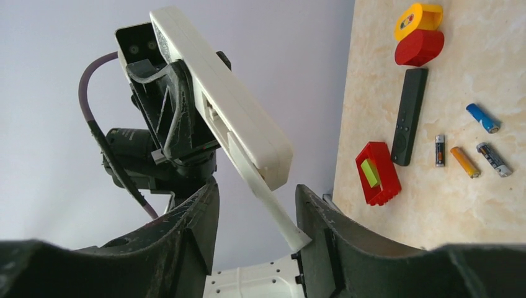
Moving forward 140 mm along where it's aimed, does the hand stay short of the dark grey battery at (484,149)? no
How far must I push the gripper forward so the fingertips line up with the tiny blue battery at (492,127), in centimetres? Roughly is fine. About 12 cm, forward only.
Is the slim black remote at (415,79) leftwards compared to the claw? no
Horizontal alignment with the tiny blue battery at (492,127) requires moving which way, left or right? I'd say right.
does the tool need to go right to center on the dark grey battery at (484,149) yes
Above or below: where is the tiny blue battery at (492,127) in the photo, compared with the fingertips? The tiny blue battery at (492,127) appears above the fingertips in the photo.
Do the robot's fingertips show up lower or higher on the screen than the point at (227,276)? The robot's fingertips are higher in the photo.
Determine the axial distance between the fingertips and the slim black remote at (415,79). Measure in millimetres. The slim black remote at (415,79): 258 mm.
